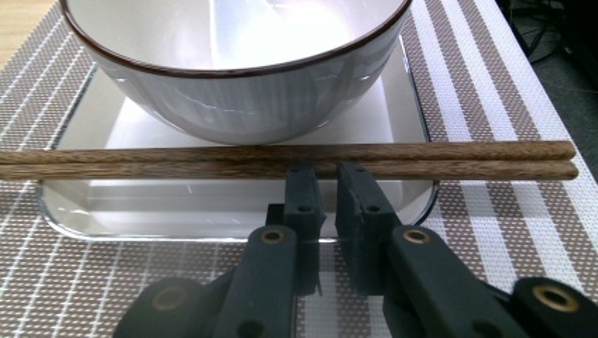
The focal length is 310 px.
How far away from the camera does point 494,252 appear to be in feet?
0.381

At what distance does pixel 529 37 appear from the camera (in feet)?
3.516

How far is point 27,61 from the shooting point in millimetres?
176

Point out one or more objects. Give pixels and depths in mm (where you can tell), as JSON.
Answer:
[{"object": "clear square plate", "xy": [106, 211]}, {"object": "white bowl", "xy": [240, 78], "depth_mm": 73}]

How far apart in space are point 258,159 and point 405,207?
6.3 centimetres

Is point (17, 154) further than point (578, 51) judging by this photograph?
No

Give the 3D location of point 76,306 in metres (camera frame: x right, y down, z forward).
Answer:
(-0.079, 0.049, 0.108)

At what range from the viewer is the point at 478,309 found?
0.157ft

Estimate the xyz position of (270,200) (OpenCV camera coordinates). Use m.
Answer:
(-0.012, 0.013, 0.127)

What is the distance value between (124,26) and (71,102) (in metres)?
0.072

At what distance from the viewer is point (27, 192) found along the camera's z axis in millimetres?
132

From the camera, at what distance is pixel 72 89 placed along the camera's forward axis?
16.4 cm

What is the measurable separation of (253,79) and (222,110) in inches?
0.58

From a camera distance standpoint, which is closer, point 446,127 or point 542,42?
point 446,127

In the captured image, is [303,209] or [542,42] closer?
[303,209]

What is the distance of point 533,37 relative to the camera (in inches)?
42.14

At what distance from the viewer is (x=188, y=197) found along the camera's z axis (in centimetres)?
12.8

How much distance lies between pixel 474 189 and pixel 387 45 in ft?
0.255
